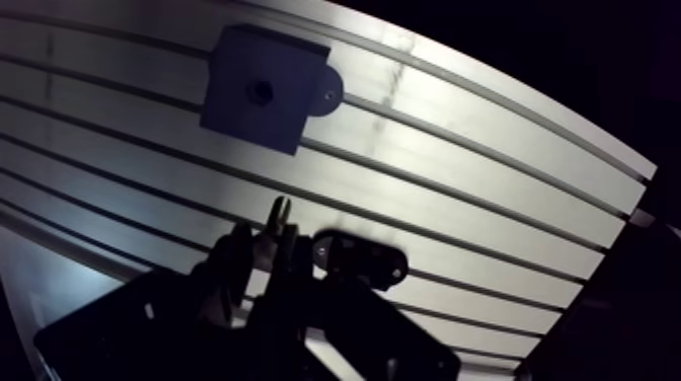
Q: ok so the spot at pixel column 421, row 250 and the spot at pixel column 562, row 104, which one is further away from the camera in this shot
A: spot at pixel column 421, row 250
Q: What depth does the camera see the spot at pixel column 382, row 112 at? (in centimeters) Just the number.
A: 33.5
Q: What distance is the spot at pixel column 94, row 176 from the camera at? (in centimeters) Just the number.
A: 36.5
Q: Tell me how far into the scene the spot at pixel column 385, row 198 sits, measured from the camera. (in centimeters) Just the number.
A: 36.8
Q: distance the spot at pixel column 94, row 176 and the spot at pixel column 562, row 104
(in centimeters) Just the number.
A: 48.7
